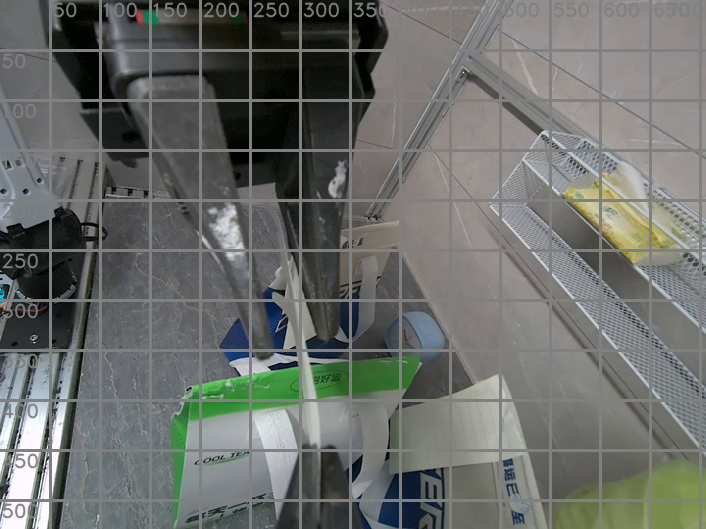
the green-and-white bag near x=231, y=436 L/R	left
